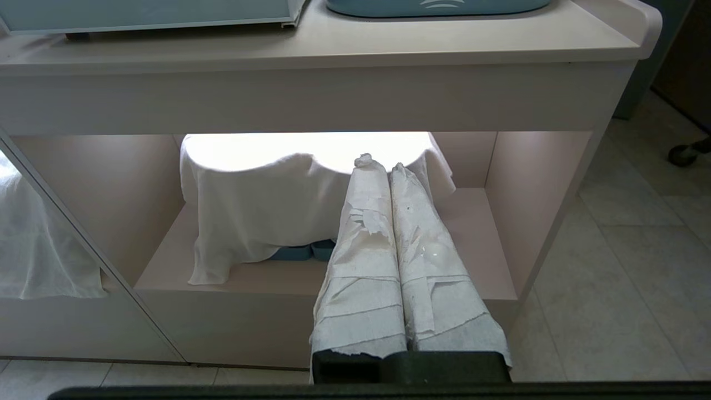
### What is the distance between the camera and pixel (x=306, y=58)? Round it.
That's 0.41 m.

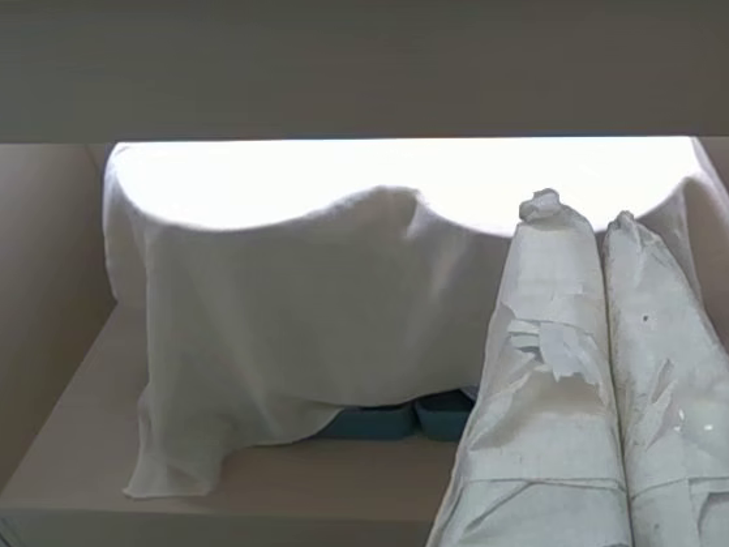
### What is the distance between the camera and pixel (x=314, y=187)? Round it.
That's 0.71 m.

